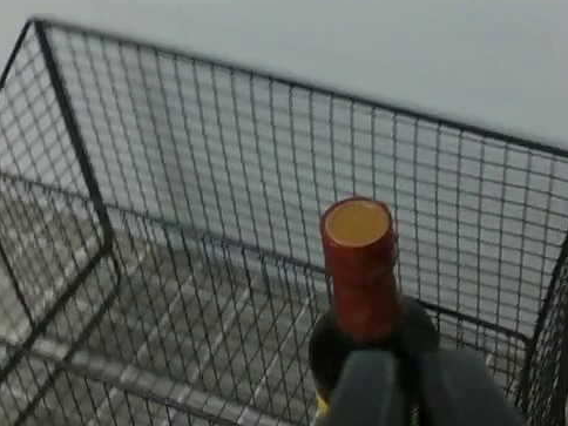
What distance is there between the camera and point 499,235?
671 millimetres

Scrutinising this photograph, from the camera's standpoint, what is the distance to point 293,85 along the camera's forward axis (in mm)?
653

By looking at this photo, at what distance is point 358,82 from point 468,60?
79 mm

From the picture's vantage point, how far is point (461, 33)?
1.868ft

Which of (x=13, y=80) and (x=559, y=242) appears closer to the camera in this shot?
(x=559, y=242)

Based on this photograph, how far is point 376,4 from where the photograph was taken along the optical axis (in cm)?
58.4

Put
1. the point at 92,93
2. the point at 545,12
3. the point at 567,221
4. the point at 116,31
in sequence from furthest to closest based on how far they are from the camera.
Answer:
the point at 92,93
the point at 116,31
the point at 567,221
the point at 545,12

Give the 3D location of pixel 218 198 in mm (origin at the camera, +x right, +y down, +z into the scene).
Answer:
(-48, -11, 798)

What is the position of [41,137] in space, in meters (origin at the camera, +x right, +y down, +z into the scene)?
(-0.186, -0.059, 0.840)

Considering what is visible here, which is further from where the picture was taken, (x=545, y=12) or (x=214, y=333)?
(x=214, y=333)

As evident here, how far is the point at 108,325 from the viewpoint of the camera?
840mm

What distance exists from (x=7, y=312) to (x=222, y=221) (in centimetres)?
19.4

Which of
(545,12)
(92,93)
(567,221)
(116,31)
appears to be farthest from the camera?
(92,93)

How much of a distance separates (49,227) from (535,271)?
0.434 meters

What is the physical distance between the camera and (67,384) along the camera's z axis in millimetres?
812

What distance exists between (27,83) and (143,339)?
0.209 metres

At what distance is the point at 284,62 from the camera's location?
0.655 meters

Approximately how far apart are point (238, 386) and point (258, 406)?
2.4 centimetres

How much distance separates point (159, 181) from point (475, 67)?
314mm

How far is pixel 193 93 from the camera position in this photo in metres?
0.721

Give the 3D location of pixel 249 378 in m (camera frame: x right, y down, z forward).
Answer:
(-0.024, 0.119, 0.782)

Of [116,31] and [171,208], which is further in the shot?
[171,208]

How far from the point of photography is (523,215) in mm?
650
